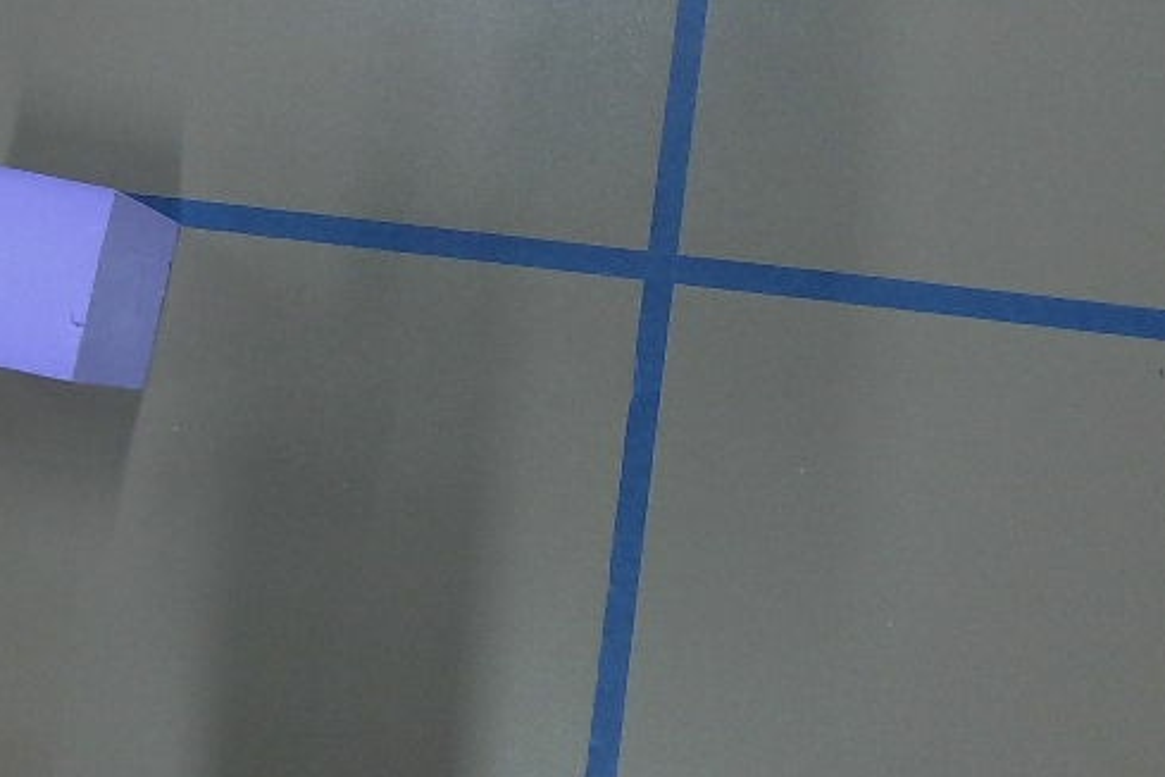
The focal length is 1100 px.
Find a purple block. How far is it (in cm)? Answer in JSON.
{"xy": [34, 272], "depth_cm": 33.4}
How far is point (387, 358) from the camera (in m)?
0.38
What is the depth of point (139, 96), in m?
0.40
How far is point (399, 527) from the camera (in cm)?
37.6
